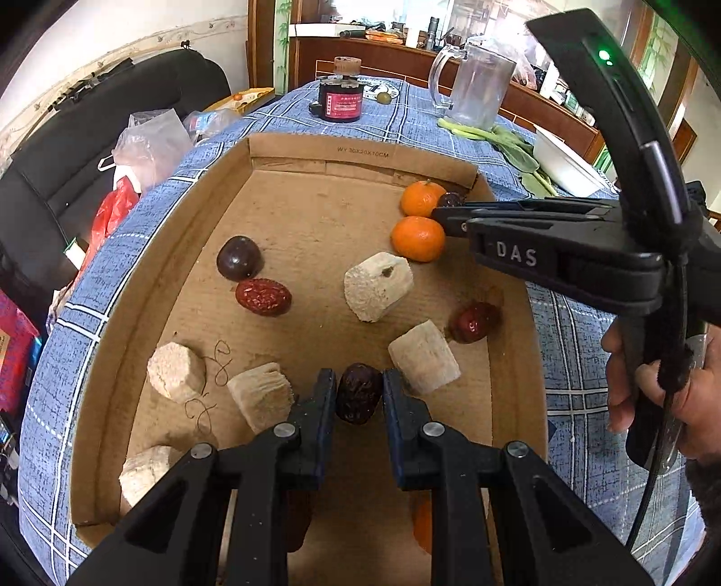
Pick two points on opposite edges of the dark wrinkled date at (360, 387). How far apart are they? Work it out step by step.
True span ≈ 2.7 cm
Edges: (347, 422), (370, 365)
Span in the image = √((370 − 347)² + (422 − 365)²) = 61 px
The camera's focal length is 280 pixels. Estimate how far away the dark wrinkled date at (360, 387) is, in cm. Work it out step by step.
Depth = focal length × true span ÷ span in the image = 280 × 2.7 ÷ 61 = 12.4 cm
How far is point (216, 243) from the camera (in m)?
0.170
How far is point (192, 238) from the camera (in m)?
0.155
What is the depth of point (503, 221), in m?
0.095
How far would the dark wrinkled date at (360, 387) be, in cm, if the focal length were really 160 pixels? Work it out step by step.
Depth = focal length × true span ÷ span in the image = 160 × 2.7 ÷ 61 = 7.1 cm
